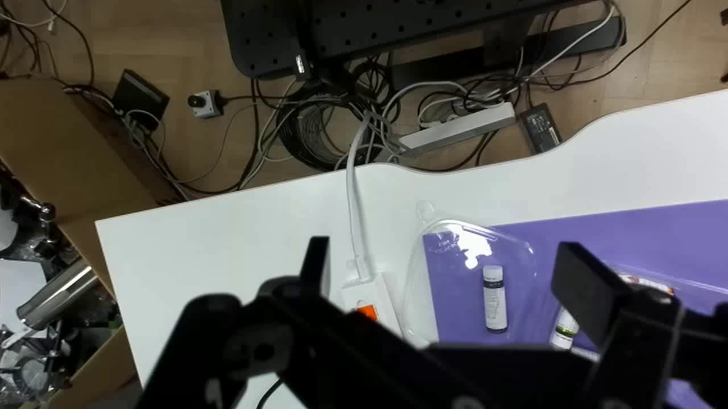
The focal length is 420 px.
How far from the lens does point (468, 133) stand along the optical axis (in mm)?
1167

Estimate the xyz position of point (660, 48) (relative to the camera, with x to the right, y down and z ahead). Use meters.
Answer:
(0.753, -0.408, 1.070)

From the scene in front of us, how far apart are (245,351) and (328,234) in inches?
17.65

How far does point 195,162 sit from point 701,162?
1.472m

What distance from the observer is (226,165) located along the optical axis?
149.9 cm

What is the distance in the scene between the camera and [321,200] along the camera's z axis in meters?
0.553

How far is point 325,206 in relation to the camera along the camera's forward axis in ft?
1.814

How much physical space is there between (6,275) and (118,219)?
0.866 m

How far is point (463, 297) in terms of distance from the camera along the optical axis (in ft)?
1.711

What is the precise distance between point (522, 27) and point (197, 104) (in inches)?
42.47

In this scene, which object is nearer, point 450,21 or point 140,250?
point 450,21

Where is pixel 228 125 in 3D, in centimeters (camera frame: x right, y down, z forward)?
(-48.7, -28.7, 147.3)

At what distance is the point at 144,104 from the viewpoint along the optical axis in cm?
153.2

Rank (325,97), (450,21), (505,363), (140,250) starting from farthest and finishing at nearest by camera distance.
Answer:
(325,97) → (140,250) → (450,21) → (505,363)

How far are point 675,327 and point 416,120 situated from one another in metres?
1.180

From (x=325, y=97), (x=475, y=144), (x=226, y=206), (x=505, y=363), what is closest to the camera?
(x=505, y=363)

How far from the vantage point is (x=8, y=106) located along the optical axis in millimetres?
1168

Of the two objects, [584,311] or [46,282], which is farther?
[46,282]

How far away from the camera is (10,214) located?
1101 mm

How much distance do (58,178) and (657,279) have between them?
1355mm

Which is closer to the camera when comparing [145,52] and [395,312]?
[395,312]

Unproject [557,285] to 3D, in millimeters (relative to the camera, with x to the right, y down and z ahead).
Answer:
(72, 30, 158)

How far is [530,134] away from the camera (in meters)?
1.142
